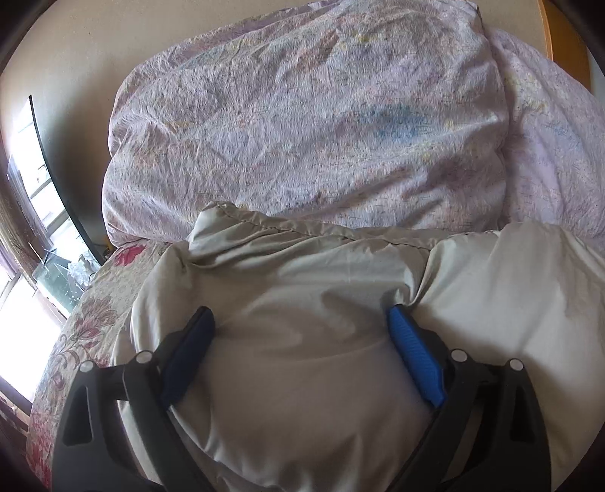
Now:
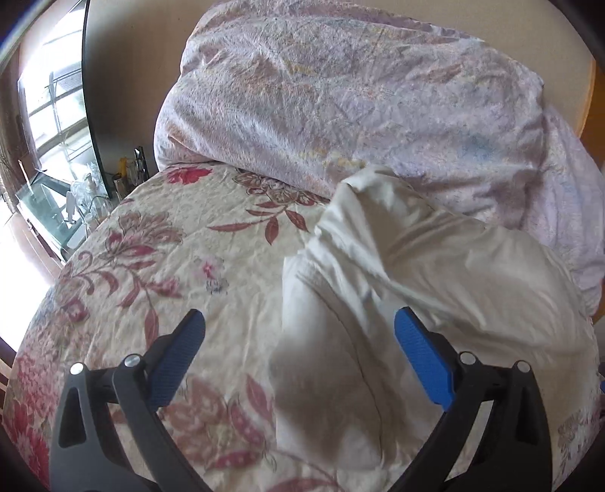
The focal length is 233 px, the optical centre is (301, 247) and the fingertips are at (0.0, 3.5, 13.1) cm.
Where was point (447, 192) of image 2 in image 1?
[367, 204]
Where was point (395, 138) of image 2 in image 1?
[280, 161]
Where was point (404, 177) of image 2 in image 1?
[294, 207]
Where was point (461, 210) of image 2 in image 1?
[390, 222]
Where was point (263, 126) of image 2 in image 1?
[157, 199]
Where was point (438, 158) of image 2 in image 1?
[341, 163]
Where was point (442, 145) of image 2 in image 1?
[344, 142]
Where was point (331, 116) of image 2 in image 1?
[211, 165]
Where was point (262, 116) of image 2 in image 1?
[155, 190]
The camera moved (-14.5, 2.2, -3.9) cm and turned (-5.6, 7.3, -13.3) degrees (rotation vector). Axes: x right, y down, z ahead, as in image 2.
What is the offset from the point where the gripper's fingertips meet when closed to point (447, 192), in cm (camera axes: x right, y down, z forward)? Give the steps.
In image 1: (367, 204)
Lens distortion: too large to triangulate
Depth by eye ≈ 24.9 cm
Right of the camera ≈ 18.7 cm
Down from the camera ≈ -6.9 cm
Offset = (right, down, depth) − fingertips = (18.7, -6.9, 24.9) − (0.0, 3.5, 13.1) = (18.7, -10.4, 11.8) cm
Would closing now pinch that exact spot? no
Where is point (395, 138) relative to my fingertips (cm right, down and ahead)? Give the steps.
In image 1: (280, 161)
Lens distortion: too large to triangulate
Depth by eye ≈ 25.1 cm
Right of the camera ≈ 11.7 cm
Down from the camera ≈ -13.5 cm
Offset = (right, down, depth) − fingertips = (11.7, -13.5, 25.1) − (0.0, 3.5, 13.1) = (11.7, -17.0, 12.0) cm
Would closing now pinch that exact spot? no
